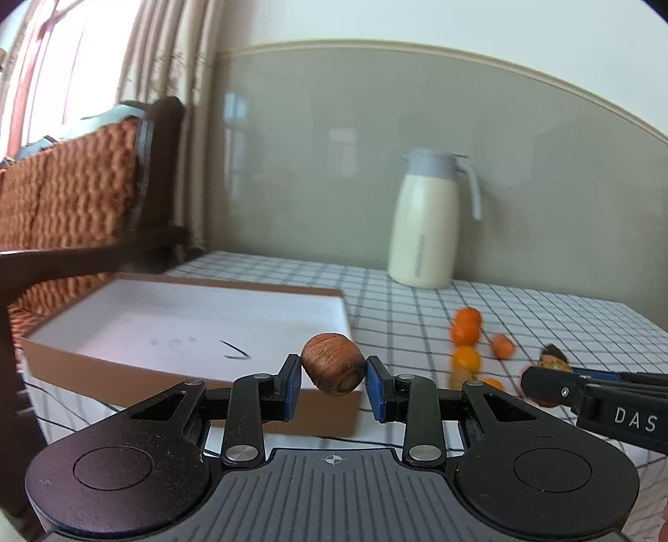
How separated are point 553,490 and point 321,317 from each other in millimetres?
369

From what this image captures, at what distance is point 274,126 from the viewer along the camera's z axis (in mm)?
685

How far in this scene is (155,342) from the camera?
12.16 inches

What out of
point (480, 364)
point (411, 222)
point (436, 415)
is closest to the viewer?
point (436, 415)

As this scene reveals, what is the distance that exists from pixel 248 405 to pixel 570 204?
0.855 meters

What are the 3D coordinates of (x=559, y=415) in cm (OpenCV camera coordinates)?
(22.6, 12.9, 23.5)

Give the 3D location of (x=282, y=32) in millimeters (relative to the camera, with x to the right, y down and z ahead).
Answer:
(-139, -686, 622)

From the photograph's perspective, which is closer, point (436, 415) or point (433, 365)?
point (436, 415)

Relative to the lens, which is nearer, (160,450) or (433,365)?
(160,450)

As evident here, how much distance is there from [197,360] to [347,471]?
277 millimetres

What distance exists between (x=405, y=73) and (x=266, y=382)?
76.1 centimetres

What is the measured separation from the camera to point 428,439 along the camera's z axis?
65 millimetres

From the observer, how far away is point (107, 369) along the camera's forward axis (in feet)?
0.632

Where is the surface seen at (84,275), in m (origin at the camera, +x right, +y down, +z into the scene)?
(-0.421, -0.021, 0.401)

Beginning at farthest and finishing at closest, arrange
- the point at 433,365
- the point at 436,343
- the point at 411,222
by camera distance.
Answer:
1. the point at 411,222
2. the point at 436,343
3. the point at 433,365

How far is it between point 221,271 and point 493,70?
2.615 ft

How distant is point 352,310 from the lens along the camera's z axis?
465mm

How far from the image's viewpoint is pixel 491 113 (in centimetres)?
59.2

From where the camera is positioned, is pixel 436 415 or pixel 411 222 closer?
pixel 436 415

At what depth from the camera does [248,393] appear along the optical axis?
89 mm

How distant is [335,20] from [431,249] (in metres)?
0.653

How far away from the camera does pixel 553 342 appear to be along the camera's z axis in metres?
0.393

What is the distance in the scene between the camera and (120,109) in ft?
1.981
